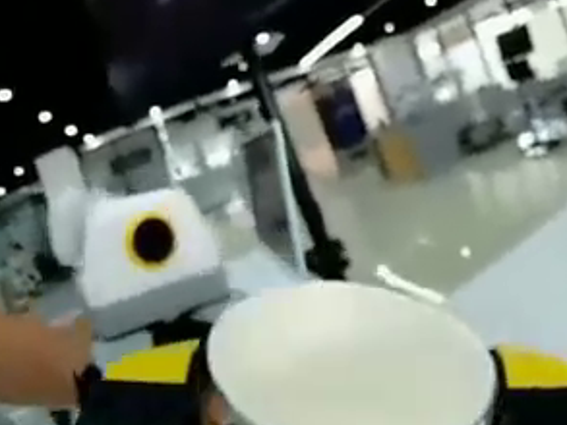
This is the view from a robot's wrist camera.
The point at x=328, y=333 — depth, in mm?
Approximately 116 millimetres.
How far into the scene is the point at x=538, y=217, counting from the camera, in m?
Around 2.789 metres.
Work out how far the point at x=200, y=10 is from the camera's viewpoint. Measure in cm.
I'd estimate 56.9 centimetres.
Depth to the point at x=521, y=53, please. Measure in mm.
About 3775 millimetres.
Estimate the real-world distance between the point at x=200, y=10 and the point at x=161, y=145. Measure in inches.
249.8 inches
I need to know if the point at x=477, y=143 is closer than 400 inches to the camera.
Yes.
